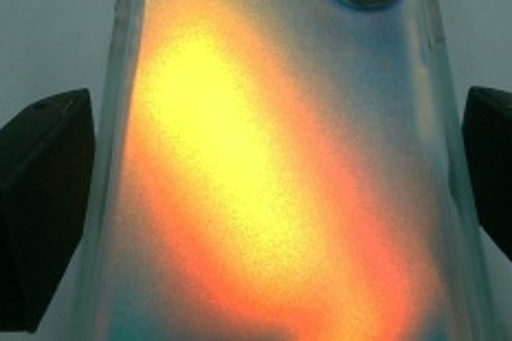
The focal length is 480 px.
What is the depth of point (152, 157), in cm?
8.4
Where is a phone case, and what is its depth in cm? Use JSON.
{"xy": [280, 276], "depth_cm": 7.5}
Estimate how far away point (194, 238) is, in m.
0.078
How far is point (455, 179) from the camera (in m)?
0.084
